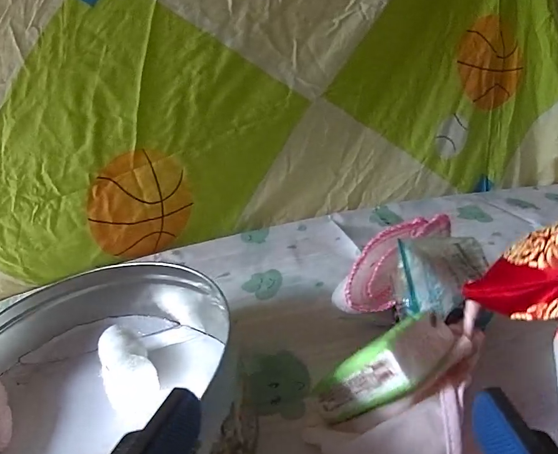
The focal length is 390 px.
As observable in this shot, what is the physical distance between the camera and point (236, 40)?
423 millimetres

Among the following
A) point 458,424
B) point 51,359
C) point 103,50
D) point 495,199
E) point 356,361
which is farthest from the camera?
point 495,199

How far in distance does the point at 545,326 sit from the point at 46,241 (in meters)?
0.57

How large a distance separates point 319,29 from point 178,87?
186 mm

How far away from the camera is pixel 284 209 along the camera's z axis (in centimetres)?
53.1

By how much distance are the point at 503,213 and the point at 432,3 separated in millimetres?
321

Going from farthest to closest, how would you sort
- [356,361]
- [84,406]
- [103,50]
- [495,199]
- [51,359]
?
1. [495,199]
2. [103,50]
3. [51,359]
4. [84,406]
5. [356,361]

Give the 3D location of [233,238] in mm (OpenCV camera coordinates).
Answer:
(-60, 14, 503)

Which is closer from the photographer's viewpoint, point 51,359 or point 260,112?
point 51,359

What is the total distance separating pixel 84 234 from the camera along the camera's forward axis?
0.47 meters

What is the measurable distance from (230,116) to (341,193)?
193 mm

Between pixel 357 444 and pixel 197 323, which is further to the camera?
pixel 197 323

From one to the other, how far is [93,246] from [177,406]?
1.449 feet

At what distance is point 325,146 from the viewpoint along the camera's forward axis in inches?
19.98

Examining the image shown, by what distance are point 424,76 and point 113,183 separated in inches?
17.56

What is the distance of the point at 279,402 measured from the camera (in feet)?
0.71

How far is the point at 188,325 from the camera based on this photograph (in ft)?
0.98

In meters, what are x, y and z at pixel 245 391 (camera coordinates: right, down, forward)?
(-0.020, 0.088, 0.193)

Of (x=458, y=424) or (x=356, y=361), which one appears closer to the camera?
(x=458, y=424)

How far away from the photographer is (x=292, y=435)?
189 millimetres

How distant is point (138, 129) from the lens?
0.43 meters

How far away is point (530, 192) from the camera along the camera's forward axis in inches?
20.93

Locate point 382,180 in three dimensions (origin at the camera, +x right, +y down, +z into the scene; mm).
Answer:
(148, -70, 541)
